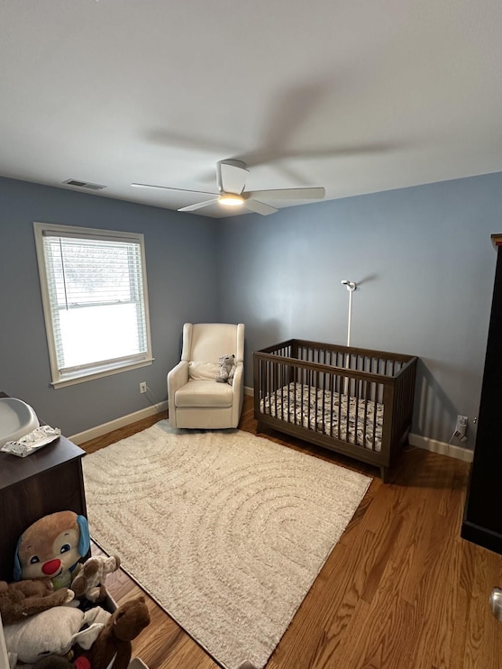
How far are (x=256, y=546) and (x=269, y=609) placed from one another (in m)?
0.34

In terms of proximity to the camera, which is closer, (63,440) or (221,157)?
(63,440)

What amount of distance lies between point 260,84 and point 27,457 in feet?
5.86

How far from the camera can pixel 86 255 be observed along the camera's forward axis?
2926 millimetres

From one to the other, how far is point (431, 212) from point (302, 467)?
7.72 feet

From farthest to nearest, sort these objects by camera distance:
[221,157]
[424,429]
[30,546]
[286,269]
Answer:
[286,269] → [424,429] → [221,157] → [30,546]

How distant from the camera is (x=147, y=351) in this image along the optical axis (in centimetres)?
349

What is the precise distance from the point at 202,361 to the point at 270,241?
1.61 meters

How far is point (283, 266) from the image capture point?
349cm

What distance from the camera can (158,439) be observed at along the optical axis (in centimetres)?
297

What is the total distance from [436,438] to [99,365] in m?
3.26

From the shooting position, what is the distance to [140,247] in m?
3.25

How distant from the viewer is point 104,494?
88.6 inches

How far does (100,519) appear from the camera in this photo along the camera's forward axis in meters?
2.03

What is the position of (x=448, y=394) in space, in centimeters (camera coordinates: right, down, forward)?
(168, 51, 255)

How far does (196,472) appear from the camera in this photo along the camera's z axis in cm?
245

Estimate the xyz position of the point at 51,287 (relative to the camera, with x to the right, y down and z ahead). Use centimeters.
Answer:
(-174, -42, 273)

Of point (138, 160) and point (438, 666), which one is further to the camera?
point (138, 160)

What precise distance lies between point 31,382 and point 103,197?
1.80 m

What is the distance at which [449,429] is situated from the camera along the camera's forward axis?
2.59m

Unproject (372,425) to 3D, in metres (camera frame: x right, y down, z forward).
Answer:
(0.99, 0.73, 2.46)

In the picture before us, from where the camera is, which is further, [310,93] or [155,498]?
[155,498]

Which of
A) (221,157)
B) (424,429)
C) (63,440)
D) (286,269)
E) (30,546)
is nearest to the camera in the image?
(30,546)
